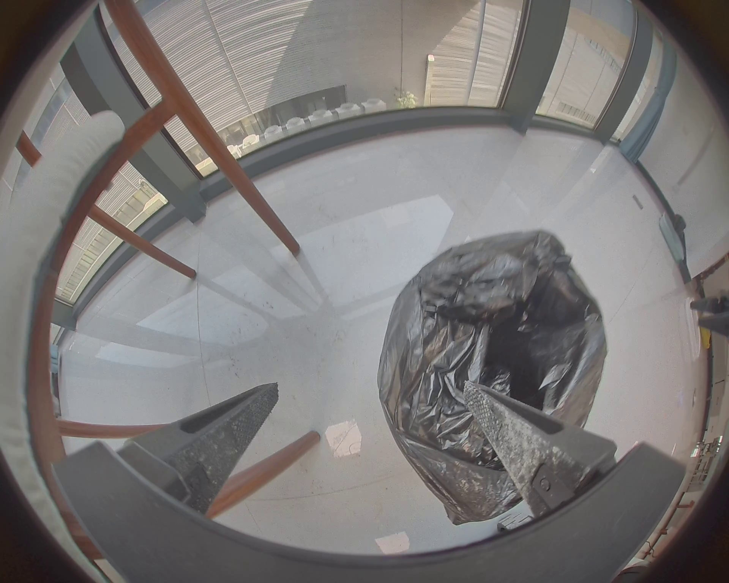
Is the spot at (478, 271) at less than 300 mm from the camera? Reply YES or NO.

YES

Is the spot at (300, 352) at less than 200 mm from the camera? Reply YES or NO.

NO

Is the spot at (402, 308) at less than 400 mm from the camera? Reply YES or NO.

YES

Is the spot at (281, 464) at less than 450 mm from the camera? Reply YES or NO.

YES

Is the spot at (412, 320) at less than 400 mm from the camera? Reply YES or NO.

YES

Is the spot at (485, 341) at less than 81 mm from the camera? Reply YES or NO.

NO

